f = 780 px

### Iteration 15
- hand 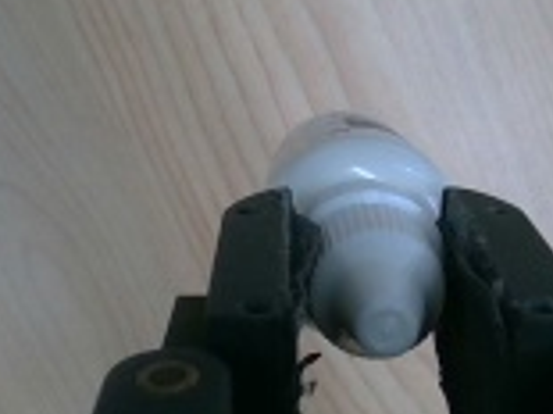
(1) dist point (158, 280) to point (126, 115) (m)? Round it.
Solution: 0.05 m
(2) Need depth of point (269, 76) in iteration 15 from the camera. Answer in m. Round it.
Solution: 0.24 m

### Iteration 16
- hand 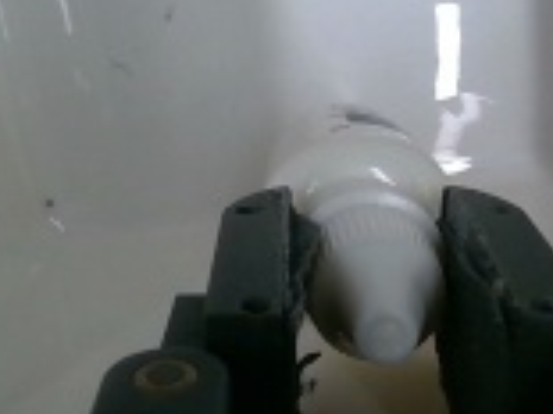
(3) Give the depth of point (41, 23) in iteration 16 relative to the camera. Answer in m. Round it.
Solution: 0.19 m
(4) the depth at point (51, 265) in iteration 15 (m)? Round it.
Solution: 0.25 m
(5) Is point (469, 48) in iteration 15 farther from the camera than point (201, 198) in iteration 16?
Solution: Yes
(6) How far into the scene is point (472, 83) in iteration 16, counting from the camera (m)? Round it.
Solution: 0.19 m
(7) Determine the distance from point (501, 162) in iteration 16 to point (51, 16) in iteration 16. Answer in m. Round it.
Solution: 0.12 m
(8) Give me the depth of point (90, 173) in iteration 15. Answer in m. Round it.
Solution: 0.25 m
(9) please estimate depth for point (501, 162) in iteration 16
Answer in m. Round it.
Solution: 0.20 m
